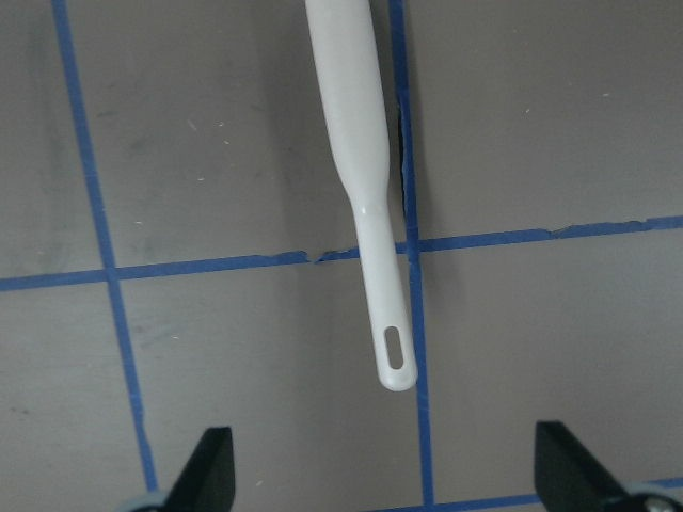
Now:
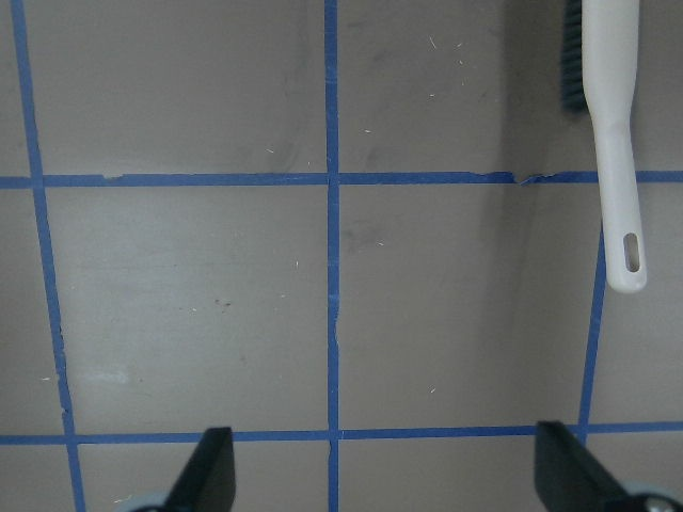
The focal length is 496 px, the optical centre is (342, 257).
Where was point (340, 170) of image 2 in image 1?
[118, 264]
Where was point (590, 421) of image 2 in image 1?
[437, 501]
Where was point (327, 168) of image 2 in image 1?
[102, 263]
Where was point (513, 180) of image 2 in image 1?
[306, 260]
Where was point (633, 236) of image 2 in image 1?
[394, 329]
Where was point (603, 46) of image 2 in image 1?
[348, 122]
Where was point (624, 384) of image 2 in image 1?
[467, 460]
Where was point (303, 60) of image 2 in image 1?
[57, 156]
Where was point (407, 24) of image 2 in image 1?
[161, 108]
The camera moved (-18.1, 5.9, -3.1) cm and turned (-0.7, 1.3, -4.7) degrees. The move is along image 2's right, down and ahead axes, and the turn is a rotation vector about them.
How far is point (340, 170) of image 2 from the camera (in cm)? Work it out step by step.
Match in image 1: (118, 264)
Lens distortion: small
Corrected for the turn = (118, 264) rotated by (0.7, -1.3, 4.7) degrees = (105, 239)
Shift in x = 105 - 340 = -235 px
Pixels from centre = 105 - 342 = -237 px
Depth = (focal length × move right - pixels from centre × move ahead) / shift = (496 × (-18.1) - (-237) × (-3.1)) / (-235) = (-8977.6 - 734.7) / (-235) = -9712.3 / (-235) = 41.3 cm
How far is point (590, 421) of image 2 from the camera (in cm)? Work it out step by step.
Match in image 1: (437, 501)
Lens distortion: small
Corrected for the turn = (437, 501) rotated by (0.7, -1.3, 4.7) degrees = (405, 499)
Shift in x = 405 - 590 = -185 px
Pixels from centre = 405 - 342 = 63 px
Depth = (focal length × move right - pixels from centre × move ahead) / shift = (496 × (-18.1) - 63 × (-3.1)) / (-185) = (-8977.6 - (-195.3)) / (-185) = -8782.3 / (-185) = 47.5 cm
